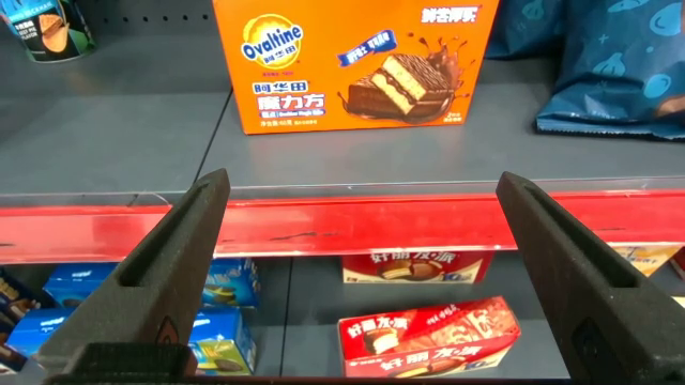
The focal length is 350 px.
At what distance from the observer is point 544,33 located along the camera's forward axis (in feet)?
1.14

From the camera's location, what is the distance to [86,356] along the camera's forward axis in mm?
58

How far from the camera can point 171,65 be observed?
383mm

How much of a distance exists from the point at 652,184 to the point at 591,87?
8.1 cm

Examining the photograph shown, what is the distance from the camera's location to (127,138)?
0.28m

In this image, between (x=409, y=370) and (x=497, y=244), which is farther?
(x=409, y=370)

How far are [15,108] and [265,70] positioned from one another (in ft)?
0.86

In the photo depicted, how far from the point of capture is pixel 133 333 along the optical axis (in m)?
0.06

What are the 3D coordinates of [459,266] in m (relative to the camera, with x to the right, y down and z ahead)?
(0.210, 0.133, 0.616)

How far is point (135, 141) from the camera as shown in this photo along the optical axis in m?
0.28

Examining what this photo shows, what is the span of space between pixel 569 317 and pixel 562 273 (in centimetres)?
1.0

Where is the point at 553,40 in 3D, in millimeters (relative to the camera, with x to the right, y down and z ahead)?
(215, -154, 350)

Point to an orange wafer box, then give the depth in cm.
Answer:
[353, 64], 24.3 cm

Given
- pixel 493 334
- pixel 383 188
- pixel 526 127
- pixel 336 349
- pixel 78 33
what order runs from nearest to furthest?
pixel 383 188, pixel 526 127, pixel 78 33, pixel 493 334, pixel 336 349

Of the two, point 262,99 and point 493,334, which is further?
point 493,334

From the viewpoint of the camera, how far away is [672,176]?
230 millimetres

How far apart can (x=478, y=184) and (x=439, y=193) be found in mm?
27

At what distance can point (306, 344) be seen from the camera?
0.56 meters
